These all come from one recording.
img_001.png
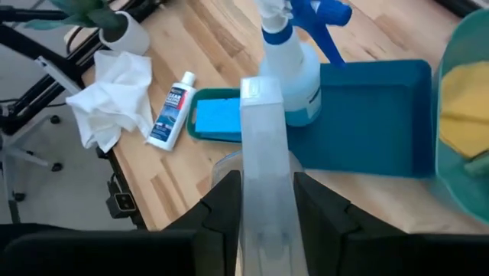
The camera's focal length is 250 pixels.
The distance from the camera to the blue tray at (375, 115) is 44 cm.
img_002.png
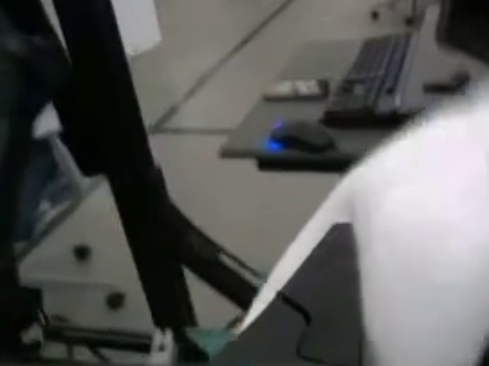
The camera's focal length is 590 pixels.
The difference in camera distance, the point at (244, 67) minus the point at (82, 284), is 177 cm.
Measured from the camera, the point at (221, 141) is 318 cm away.
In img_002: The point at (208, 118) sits 343 cm from the camera.
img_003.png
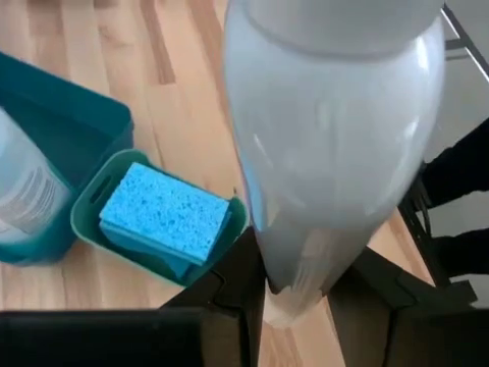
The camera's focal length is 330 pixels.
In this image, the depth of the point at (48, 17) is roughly 49 cm.
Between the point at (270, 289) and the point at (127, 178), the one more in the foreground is the point at (270, 289).
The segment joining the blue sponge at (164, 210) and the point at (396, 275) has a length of 27 cm.
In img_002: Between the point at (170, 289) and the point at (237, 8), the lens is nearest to the point at (170, 289).
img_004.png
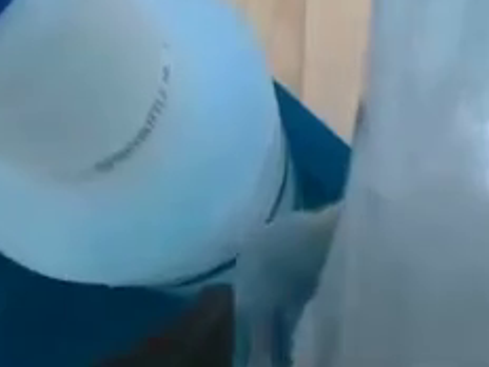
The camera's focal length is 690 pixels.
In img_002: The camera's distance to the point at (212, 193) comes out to 274 cm.
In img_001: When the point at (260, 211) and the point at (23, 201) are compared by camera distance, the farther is the point at (23, 201).
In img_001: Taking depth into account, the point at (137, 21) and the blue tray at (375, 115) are 64 cm apart.
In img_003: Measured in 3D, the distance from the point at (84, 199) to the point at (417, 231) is 38 cm.
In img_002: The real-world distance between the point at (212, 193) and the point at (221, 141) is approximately 52 cm.
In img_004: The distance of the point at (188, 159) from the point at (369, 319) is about 9 cm.
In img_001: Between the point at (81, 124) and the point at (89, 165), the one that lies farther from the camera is the point at (89, 165).
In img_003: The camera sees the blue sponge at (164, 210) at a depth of 31 cm.
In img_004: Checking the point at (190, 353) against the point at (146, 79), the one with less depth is the point at (190, 353).
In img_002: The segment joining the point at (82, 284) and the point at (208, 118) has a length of 144 cm.
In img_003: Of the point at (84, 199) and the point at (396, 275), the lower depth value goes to the point at (396, 275).
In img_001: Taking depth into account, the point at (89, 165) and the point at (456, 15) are 197 cm apart.
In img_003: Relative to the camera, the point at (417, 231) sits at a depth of 41 cm.
